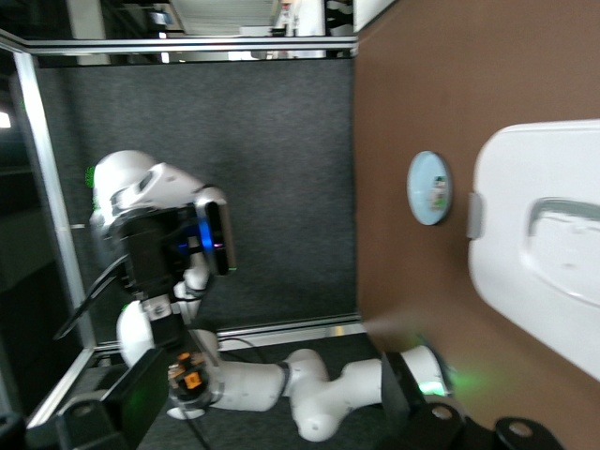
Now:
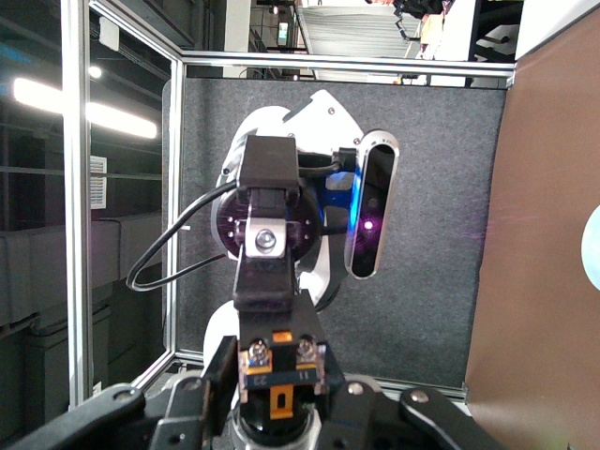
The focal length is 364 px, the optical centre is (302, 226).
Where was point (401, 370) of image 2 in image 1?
[307, 310]
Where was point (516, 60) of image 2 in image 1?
[356, 33]
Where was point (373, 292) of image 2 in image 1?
[272, 251]
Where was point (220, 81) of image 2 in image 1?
[79, 69]
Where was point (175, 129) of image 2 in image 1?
[40, 127]
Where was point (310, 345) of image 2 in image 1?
moved
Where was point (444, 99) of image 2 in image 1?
[304, 71]
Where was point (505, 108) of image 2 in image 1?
[354, 75]
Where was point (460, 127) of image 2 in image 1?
[321, 94]
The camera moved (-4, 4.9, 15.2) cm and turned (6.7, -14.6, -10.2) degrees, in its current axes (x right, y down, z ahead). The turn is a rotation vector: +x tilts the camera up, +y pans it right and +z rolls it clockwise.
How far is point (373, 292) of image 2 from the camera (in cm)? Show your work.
In image 1: (272, 251)
Lens distortion: small
With the camera's turn undone = (272, 251) rotated by (-6.7, 14.6, 10.2) degrees = (357, 297)
Disparity in x = 357 - 373 = -16 px
Pixels from centre = 357 - 302 = 55 px
Depth = (focal length * move right - pixels from centre * move ahead) / disparity = (364 * (-4) - 55 * 15.2) / (-16) = (-1456 - 836) / (-16) = -2292 / (-16) = 143.2 cm
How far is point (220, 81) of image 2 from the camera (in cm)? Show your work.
In image 1: (79, 69)
Lens distortion: small
With the camera's turn undone = (79, 69) rotated by (-6.7, 14.6, 10.2) degrees = (220, 106)
Disparity in y = 106 - 81 = 25 px
Pixels from centre = 106 - 226 = -120 px
Depth = (focal length * move down - pixels from centre * move ahead) / disparity = (364 * 4.9 - (-120) * 15.2) / 25 = (1783.6 - (-1824)) / 25 = 3607.6 / 25 = 144.3 cm
